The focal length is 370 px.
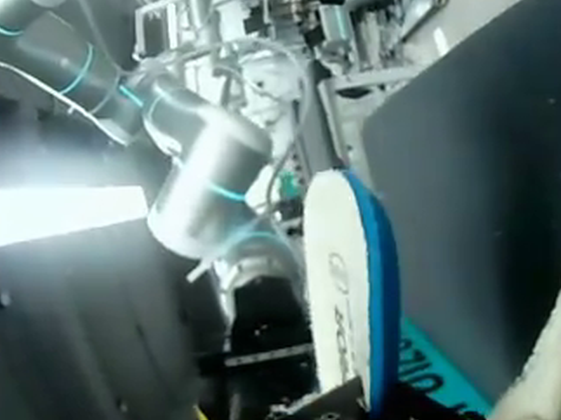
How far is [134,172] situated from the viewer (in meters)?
4.321

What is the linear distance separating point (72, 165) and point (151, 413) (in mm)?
2703

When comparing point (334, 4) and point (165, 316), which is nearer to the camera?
point (334, 4)

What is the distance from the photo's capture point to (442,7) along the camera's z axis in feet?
4.784

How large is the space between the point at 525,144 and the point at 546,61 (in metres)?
0.064

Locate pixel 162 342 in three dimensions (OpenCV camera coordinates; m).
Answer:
(-1.556, 1.582, 4.252)

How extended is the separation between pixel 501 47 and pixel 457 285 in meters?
0.279

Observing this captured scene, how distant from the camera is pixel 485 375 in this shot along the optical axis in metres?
0.338

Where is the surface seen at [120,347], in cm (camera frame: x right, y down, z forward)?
(-175.8, 134.9, 342.3)

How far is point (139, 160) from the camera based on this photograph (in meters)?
4.442

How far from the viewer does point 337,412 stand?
8.3 centimetres

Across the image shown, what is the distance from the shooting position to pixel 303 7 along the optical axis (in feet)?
11.288

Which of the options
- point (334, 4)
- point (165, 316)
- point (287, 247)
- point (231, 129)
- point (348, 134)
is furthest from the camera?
point (165, 316)

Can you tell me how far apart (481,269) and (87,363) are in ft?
11.466

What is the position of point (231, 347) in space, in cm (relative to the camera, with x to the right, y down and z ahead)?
(-4.6, 11.6, 30.0)

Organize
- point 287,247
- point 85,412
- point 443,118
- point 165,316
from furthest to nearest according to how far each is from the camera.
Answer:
point 165,316
point 85,412
point 287,247
point 443,118

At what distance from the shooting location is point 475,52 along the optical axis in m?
0.239

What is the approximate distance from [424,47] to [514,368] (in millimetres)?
1893

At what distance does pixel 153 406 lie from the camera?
3.568 meters

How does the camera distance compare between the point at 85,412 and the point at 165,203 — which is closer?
the point at 165,203

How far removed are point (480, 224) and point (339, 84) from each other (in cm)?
109.2

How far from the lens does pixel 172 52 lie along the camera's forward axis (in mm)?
1335

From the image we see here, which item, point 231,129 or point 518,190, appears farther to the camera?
point 231,129
